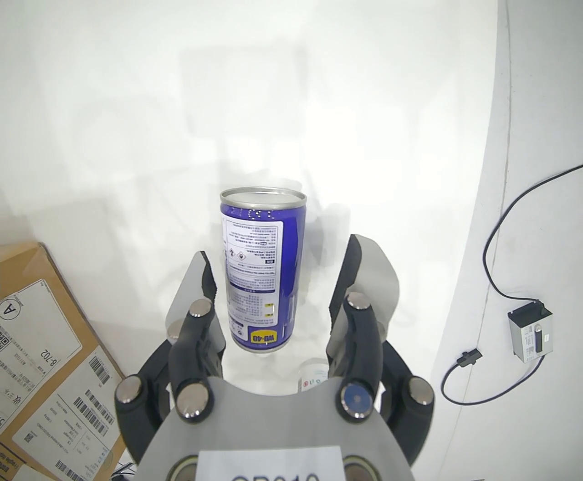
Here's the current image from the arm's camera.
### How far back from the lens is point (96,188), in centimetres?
Its depth is about 14.5 centimetres.

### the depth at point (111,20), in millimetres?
Estimated at 104 millimetres.

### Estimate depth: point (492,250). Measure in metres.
The camera is 0.750 metres from point (492,250).

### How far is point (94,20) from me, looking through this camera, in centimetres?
It's roughly 10.4 centimetres from the lens.

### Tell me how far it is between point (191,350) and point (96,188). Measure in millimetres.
They're about 145 millimetres apart.

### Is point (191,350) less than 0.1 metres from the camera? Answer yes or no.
yes

